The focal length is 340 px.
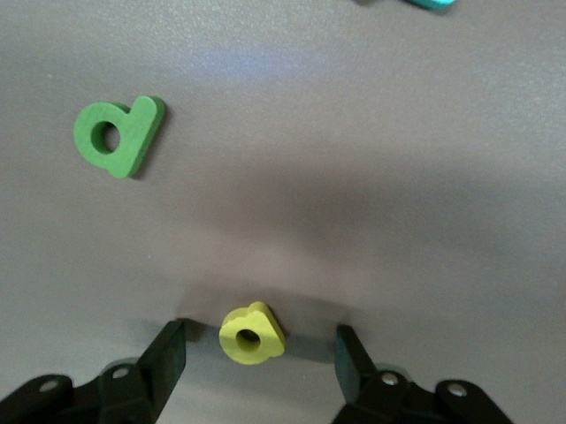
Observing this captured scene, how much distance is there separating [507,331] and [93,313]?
0.593 feet

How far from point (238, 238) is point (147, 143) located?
0.050m

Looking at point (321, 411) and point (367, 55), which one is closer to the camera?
point (367, 55)

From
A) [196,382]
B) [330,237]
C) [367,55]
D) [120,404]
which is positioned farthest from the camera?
[196,382]

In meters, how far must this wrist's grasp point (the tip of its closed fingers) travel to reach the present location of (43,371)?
0.109

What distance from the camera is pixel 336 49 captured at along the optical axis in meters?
0.115

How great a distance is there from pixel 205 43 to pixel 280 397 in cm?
15.5

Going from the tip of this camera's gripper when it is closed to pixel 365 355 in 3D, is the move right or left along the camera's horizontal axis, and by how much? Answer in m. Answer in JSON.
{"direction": "right", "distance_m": 0.040}

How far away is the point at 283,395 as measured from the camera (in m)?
0.160

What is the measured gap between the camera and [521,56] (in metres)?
0.112

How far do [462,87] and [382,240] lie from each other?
0.201 ft

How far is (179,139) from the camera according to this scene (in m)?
0.128

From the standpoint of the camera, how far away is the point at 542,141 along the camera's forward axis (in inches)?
4.69

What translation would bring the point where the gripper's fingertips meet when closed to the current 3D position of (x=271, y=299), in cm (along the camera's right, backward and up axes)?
(0.5, 1.8, 2.3)

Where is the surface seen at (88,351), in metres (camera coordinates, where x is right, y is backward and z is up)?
(-0.093, -0.160, -0.065)

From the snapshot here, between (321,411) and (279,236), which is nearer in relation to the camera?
(279,236)

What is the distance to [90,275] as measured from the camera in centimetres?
14.8

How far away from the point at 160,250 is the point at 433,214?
110 mm

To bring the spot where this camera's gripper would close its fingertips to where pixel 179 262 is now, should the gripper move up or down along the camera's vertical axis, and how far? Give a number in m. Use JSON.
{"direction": "up", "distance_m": 0.039}

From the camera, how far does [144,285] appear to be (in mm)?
147

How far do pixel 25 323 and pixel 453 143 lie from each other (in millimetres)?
200

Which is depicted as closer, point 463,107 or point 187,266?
point 463,107

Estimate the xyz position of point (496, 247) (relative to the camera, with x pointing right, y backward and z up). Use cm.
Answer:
(8.2, -13.2, -1.3)

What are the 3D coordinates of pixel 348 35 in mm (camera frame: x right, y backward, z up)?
(21, -113, 59)

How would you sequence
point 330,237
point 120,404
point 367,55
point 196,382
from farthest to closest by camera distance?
point 196,382
point 330,237
point 367,55
point 120,404

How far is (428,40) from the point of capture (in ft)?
0.368

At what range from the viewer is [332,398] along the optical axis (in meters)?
0.159
